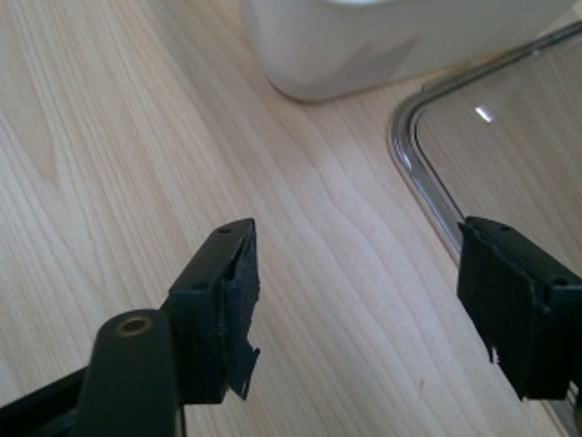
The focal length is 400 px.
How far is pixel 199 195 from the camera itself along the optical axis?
0.609ft

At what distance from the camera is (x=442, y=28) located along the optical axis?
178 millimetres

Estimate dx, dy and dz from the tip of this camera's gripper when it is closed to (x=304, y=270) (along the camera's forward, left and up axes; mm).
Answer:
(73, 12, -18)

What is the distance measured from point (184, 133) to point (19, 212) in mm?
75

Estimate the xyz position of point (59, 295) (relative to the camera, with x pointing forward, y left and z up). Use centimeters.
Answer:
(16.7, 9.2, -3.1)

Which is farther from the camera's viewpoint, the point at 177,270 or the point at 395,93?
the point at 395,93

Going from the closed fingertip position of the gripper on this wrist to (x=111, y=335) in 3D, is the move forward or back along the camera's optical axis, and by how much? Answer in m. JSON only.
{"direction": "back", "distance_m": 0.046}

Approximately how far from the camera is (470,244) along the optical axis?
0.09 meters

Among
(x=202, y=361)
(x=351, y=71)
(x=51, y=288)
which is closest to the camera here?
(x=202, y=361)

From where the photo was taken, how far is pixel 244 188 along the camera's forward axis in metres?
0.19

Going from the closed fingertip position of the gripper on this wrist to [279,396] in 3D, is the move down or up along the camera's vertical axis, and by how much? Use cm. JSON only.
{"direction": "down", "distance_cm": 6.9}

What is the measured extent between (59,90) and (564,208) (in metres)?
0.27

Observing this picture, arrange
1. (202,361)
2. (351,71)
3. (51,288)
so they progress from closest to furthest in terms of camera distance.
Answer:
1. (202,361)
2. (51,288)
3. (351,71)

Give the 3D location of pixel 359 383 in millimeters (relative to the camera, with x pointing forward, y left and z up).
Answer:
(175, -31, -74)

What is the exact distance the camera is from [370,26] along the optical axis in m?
0.15

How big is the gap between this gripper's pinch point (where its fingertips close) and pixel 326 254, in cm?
7.7

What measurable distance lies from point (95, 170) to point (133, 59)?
0.194ft

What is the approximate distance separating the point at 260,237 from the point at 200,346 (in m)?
0.12

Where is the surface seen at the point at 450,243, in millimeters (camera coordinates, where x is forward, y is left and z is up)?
(198, -83, -13)

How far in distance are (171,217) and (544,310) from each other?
15.2 centimetres

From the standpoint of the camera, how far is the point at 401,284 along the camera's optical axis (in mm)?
189

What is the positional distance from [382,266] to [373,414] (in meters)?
0.07

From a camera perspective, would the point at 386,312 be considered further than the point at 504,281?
Yes

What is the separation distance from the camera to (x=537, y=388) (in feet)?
0.23

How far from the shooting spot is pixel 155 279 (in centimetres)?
17.3

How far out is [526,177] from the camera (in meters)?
0.22
